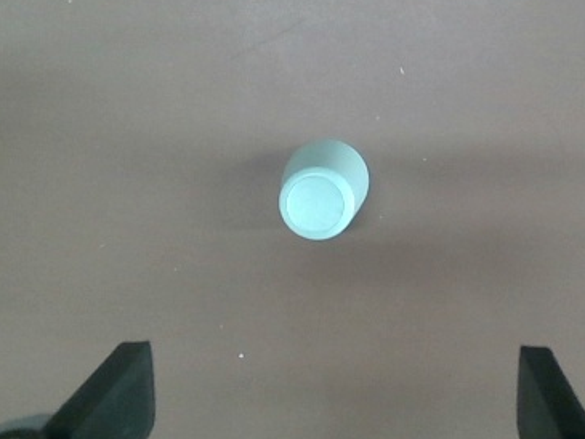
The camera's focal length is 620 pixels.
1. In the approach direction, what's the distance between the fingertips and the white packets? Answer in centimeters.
I don't see the white packets anywhere in the frame.
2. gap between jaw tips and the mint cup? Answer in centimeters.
29.6 centimetres
